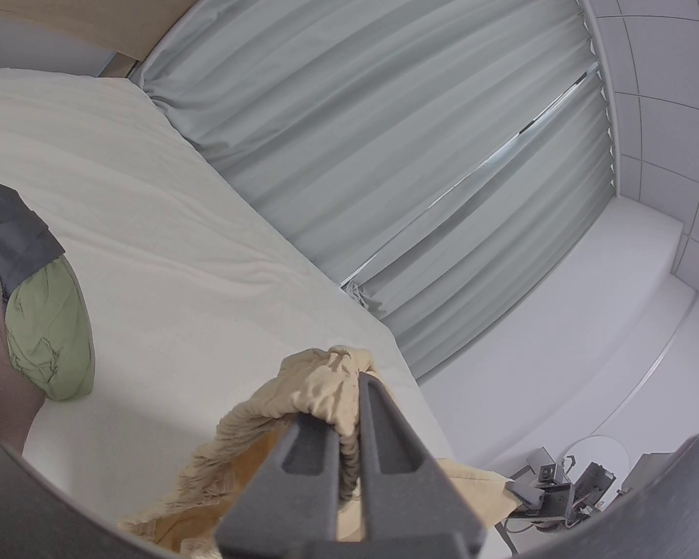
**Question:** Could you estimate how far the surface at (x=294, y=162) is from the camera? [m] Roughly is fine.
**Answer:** 1.0 metres

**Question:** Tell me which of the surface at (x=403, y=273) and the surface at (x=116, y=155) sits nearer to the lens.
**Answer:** The surface at (x=116, y=155)

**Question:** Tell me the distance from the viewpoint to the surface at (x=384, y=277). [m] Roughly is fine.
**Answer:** 1.5 metres

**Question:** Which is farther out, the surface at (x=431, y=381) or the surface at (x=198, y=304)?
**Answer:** The surface at (x=431, y=381)

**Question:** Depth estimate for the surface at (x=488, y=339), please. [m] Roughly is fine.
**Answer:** 2.0 metres

